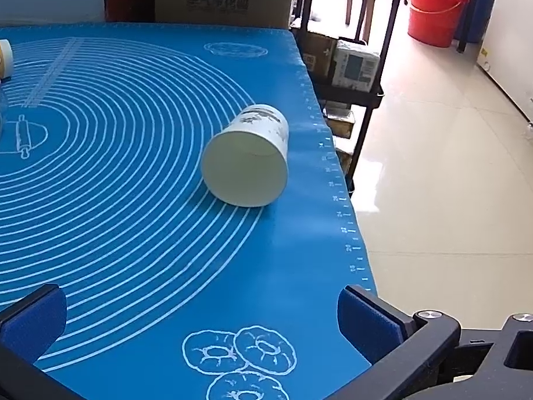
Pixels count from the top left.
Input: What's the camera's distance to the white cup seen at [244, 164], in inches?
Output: 13.1 in
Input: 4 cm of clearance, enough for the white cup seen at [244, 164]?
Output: no
